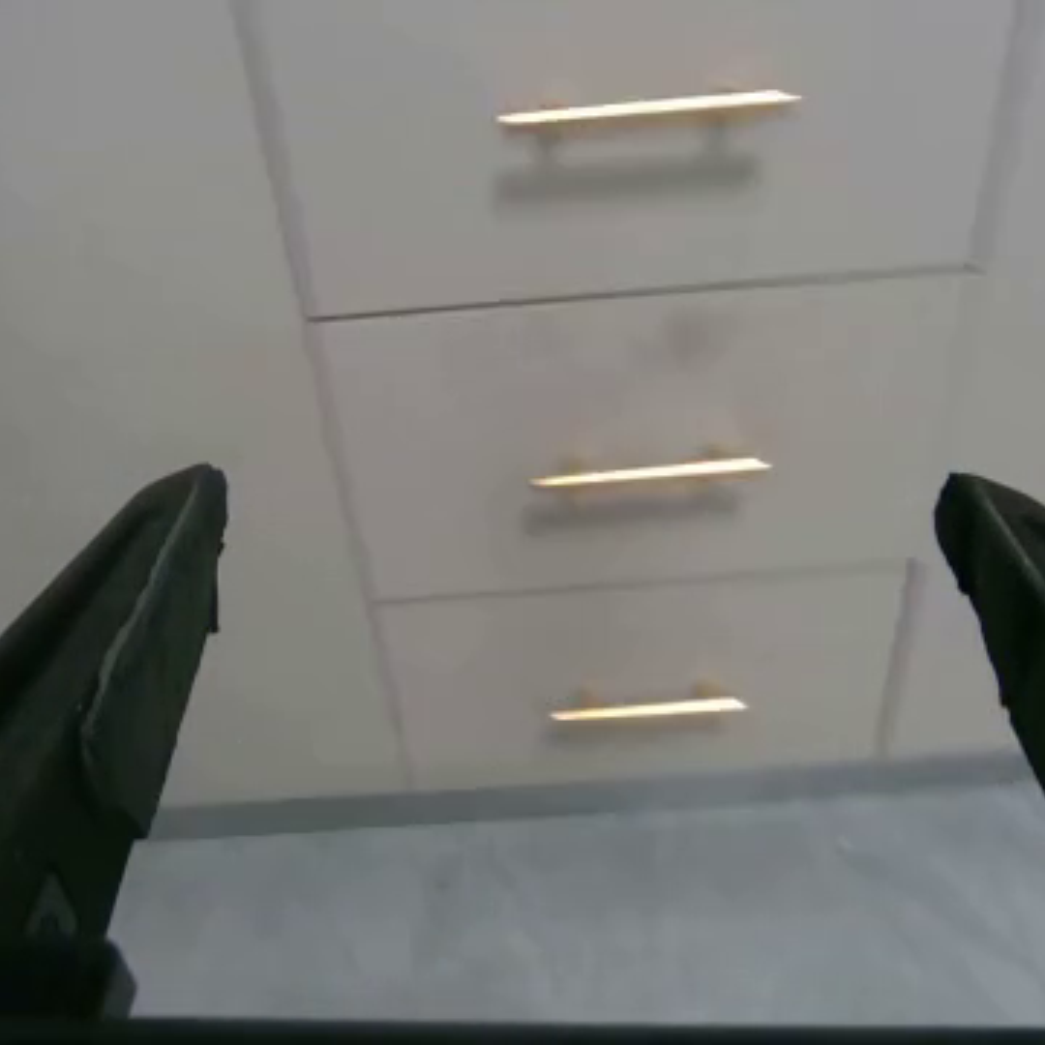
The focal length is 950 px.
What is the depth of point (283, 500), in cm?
67.2
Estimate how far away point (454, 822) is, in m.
0.885
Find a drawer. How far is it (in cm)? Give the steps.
Position in the image: (460, 213)
Endpoints: (284, 160), (989, 138)
Size in the image = sqrt((989 - 284)**2 + (160 - 138)**2) = 705 px
Real size ~ 41.7 cm
Depth = focal length * real size / size in the image = 950 * 41.7 / 705 = 56.2 cm
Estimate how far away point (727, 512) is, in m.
0.708
